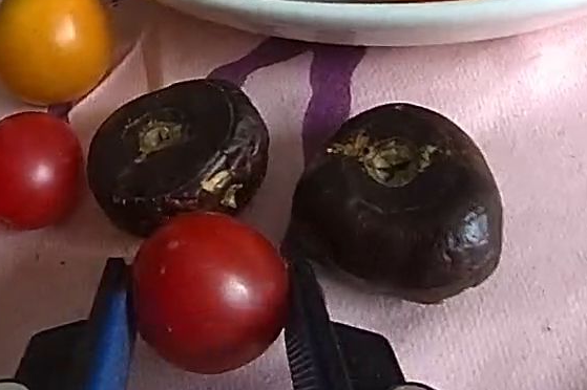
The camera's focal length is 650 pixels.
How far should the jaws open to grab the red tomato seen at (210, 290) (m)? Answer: 0.027 m.
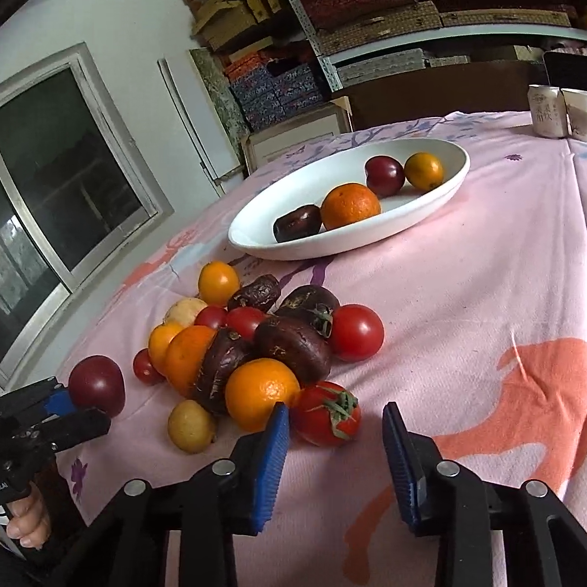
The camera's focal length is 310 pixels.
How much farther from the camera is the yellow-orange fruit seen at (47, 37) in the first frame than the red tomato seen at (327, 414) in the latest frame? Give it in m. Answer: 0.057 m.
